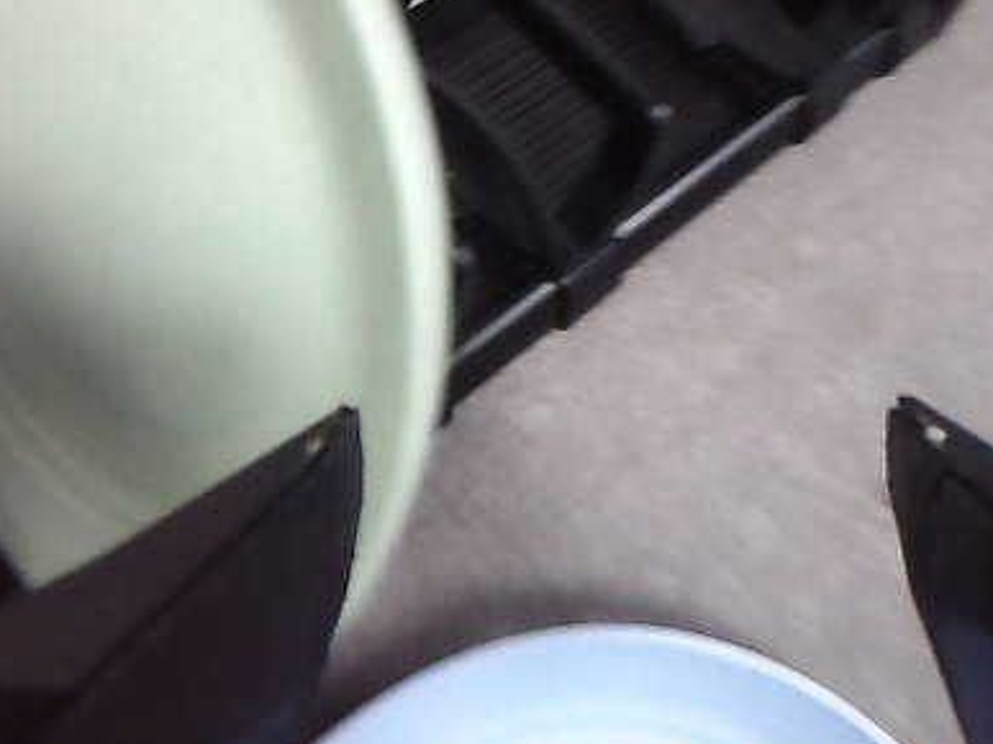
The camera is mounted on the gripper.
Input: How far should I advance the hand so its fingertips are level with the plate near (121, 216)? Tell me briefly.
Output: Something like 10.6 cm.
Input: Which way should the end effector shift to line up with the plate near (121, 216), left or right? Tell me briefly.
Output: Left, that's it.
